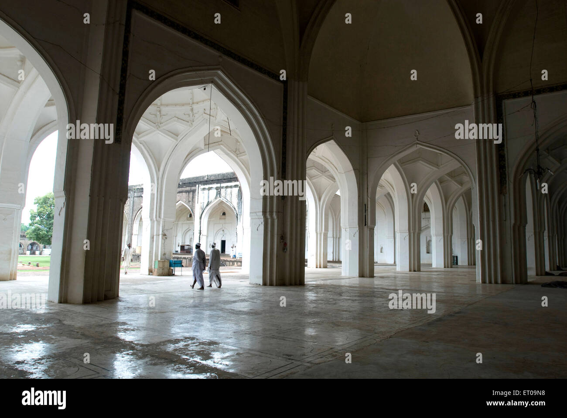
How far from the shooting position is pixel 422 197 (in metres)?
19.5

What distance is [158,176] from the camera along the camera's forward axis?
1537 centimetres

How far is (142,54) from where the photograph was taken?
7.78 metres

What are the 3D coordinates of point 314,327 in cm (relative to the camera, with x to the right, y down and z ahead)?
(36, 137, 467)

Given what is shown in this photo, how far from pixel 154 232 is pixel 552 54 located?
1413 cm

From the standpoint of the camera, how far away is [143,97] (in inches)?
303

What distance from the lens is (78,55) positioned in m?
7.02

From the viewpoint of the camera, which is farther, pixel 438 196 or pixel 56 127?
pixel 438 196

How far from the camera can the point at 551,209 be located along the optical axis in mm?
21922

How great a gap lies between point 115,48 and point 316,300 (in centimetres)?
585

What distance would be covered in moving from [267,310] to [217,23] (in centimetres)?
689

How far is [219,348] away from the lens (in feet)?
11.7

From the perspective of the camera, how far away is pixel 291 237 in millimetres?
10852

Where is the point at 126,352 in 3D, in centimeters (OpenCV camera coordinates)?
(-132, 120, 337)

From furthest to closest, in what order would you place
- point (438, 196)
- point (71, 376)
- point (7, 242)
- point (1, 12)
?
point (438, 196)
point (7, 242)
point (1, 12)
point (71, 376)

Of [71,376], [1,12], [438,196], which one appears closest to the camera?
[71,376]

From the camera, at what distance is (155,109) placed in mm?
14305

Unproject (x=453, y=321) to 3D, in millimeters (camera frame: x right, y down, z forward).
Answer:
(2159, 1429, 5102)

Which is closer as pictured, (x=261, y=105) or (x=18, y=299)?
(x=18, y=299)

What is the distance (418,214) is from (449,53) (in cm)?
823

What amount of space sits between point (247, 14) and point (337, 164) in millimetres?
6213

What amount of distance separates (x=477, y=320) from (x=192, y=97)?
11687 millimetres

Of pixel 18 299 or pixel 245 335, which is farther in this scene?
pixel 18 299
